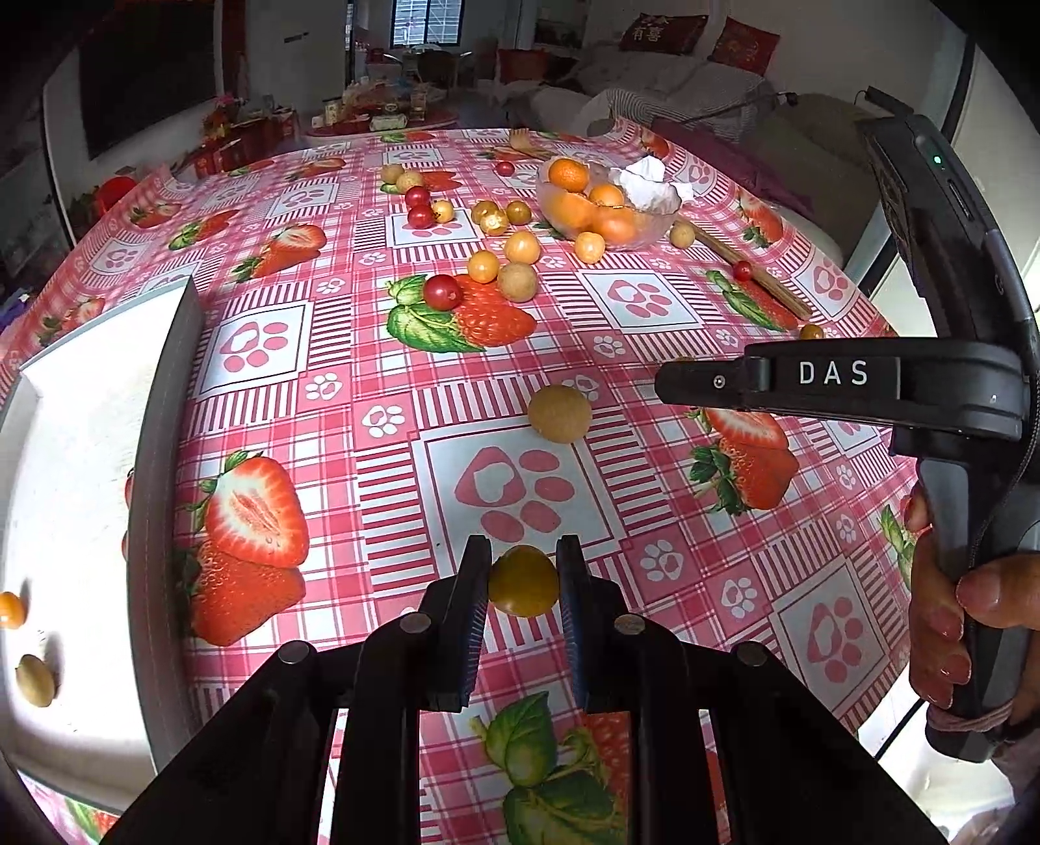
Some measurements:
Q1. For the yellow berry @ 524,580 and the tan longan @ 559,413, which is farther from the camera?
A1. tan longan

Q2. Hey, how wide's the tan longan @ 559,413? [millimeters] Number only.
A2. 28

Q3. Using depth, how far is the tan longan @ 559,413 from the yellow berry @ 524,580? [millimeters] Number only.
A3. 78

